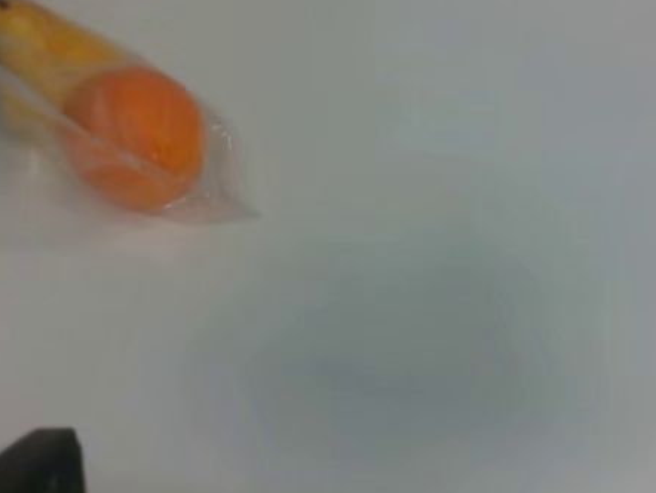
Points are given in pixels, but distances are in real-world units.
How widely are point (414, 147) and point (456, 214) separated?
2.32 inches

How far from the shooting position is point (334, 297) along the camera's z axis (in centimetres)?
47.3

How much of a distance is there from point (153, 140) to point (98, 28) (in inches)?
6.93

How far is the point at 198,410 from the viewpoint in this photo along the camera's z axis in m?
0.434

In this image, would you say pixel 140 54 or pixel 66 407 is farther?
pixel 140 54

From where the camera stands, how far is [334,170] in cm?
53.3

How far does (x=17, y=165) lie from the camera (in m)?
0.536

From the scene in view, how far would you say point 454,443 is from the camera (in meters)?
0.416

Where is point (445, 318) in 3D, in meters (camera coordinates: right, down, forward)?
(0.061, 0.037, 0.462)

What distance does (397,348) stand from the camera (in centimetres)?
45.1

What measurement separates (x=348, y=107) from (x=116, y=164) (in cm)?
15.4

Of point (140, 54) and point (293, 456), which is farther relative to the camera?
point (140, 54)

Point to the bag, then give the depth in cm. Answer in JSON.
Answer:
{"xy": [80, 109], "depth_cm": 49.1}

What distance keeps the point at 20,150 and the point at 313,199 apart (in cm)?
17.5

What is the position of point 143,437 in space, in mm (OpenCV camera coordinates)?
(-85, 89, 426)

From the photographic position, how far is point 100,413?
43.6cm

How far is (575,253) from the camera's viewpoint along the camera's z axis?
0.488 metres
